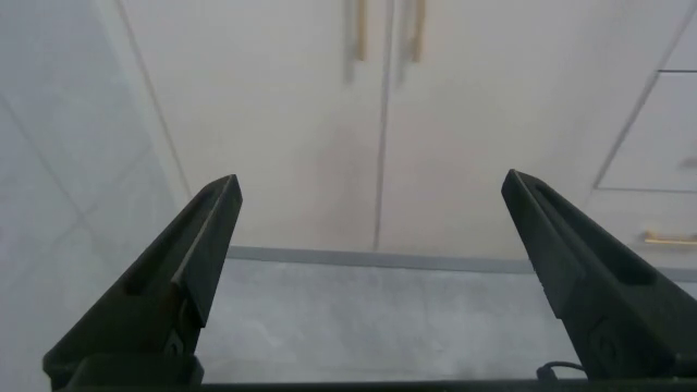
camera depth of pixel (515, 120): 57.6 centimeters
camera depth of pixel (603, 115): 55.9 centimeters
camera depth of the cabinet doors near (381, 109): 58.3 centimeters
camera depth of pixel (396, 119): 59.2 centimeters
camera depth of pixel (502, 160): 62.7 centimeters
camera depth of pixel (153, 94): 59.4 centimeters
